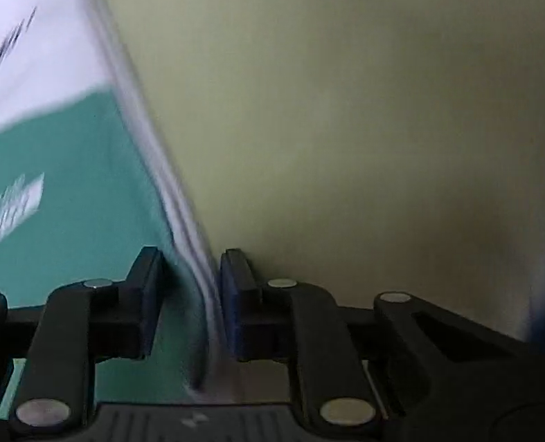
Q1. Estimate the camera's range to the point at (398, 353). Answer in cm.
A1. 9 cm

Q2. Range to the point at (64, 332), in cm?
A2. 9 cm

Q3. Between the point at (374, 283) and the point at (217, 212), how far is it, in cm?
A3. 7 cm

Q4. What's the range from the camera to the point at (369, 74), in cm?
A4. 20 cm

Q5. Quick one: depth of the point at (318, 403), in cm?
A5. 7 cm

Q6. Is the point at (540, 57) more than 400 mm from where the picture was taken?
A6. Nope

